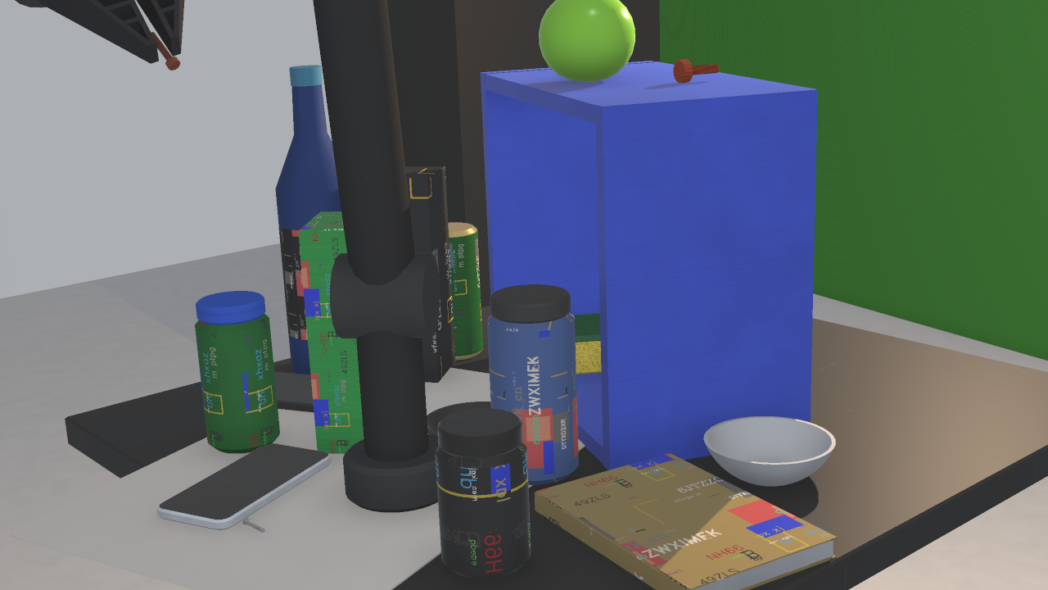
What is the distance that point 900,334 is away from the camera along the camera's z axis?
14.281 ft

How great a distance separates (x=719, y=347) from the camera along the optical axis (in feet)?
3.342

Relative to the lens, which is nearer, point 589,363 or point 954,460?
point 954,460

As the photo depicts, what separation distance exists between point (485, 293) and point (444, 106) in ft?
1.480

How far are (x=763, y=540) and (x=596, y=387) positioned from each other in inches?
13.19

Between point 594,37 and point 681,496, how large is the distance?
0.393 m

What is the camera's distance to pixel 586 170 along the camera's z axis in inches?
50.40

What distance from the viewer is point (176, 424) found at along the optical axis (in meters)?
1.156

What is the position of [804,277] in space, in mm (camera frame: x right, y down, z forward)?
(225, -14, 1028)

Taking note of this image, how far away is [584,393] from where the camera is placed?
1.152m

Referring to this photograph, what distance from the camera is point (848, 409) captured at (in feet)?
3.706

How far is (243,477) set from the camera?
1009mm

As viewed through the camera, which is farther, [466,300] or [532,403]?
[466,300]

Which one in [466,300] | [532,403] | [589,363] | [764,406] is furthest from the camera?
[466,300]

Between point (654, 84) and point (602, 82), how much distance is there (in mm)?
55

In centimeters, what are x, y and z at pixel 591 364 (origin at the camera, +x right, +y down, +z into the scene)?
(6.3, 6.5, 120.1)

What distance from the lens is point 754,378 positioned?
3.398ft

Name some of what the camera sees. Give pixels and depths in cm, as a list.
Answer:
- jar (483, 493): 82.8 cm
